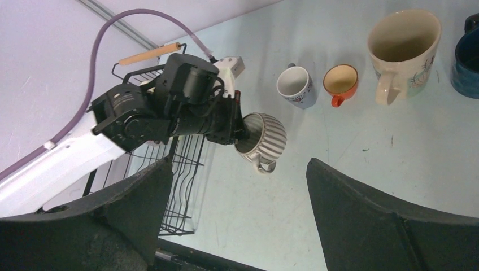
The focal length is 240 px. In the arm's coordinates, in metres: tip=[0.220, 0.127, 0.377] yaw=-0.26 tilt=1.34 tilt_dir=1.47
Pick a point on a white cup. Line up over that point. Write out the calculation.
White cup: at (296, 82)
Spot straight below the gripper: (353, 211)
Offset right in the picture: about -0.062 m
Offset up in the picture: about 0.267 m
Picture right, in the arm's axes = (cos(yaw), sin(yaw)) = (cos(-0.26), sin(-0.26)) = (0.966, -0.257)
Picture up, in the arm's axes = (-sin(yaw), cos(yaw)) = (0.257, 0.966)
Move = offset right * picture right + offset up * picture up = -0.062 * (0.966, -0.257) + 0.267 * (0.257, 0.966) = (0.009, 0.274) m
Goal = tip + move = (0.220, 0.127) + (0.009, 0.274) = (0.229, 0.401) m
Distance to move = sqrt(0.009^2 + 0.274^2) = 0.274 m
Lined up before the move (within 0.02 m)? 0.274 >= 0.02, so no
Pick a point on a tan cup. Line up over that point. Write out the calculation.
Tan cup: at (404, 36)
Spot straight below the gripper: (353, 211)
Offset right in the picture: about 0.136 m
Offset up in the picture: about 0.246 m
Picture right, in the arm's axes = (cos(yaw), sin(yaw)) = (cos(-0.26), sin(-0.26)) = (0.966, -0.257)
Picture up, in the arm's axes = (-sin(yaw), cos(yaw)) = (0.257, 0.966)
Move = offset right * picture right + offset up * picture up = 0.136 * (0.966, -0.257) + 0.246 * (0.257, 0.966) = (0.195, 0.203) m
Goal = tip + move = (0.220, 0.127) + (0.195, 0.203) = (0.415, 0.330) m
Distance to move = sqrt(0.195^2 + 0.203^2) = 0.281 m
Lined up before the move (within 0.02 m)? 0.281 >= 0.02, so no
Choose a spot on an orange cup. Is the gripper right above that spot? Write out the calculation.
Orange cup: at (342, 78)
Spot straight below the gripper: (353, 211)
Offset right in the picture: about 0.025 m (measured parallel to the ground, though from here the point appears left of the landing spot)
Offset up in the picture: about 0.261 m
Picture right, in the arm's axes = (cos(yaw), sin(yaw)) = (cos(-0.26), sin(-0.26)) = (0.966, -0.257)
Picture up, in the arm's axes = (-sin(yaw), cos(yaw)) = (0.257, 0.966)
Move = offset right * picture right + offset up * picture up = 0.025 * (0.966, -0.257) + 0.261 * (0.257, 0.966) = (0.091, 0.246) m
Goal = tip + move = (0.220, 0.127) + (0.091, 0.246) = (0.311, 0.373) m
Distance to move = sqrt(0.091^2 + 0.246^2) = 0.262 m
Lined up (within 0.02 m)? 0.262 >= 0.02, so no
